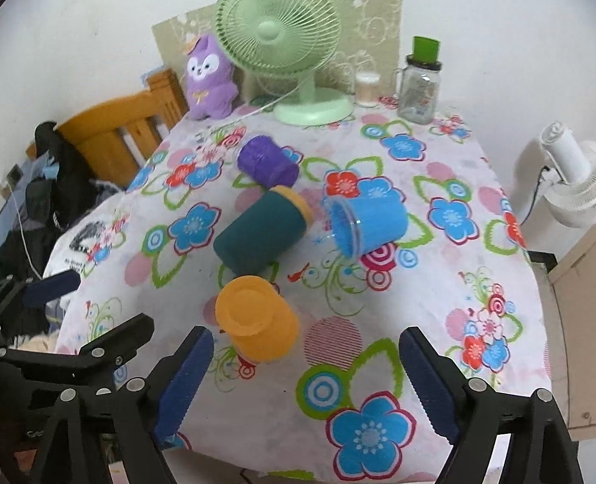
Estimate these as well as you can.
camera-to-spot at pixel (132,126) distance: 657 millimetres.
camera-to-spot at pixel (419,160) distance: 399 millimetres.
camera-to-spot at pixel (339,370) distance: 233 millimetres.
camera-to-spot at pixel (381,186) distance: 369 millimetres.
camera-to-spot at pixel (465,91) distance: 489 millimetres.
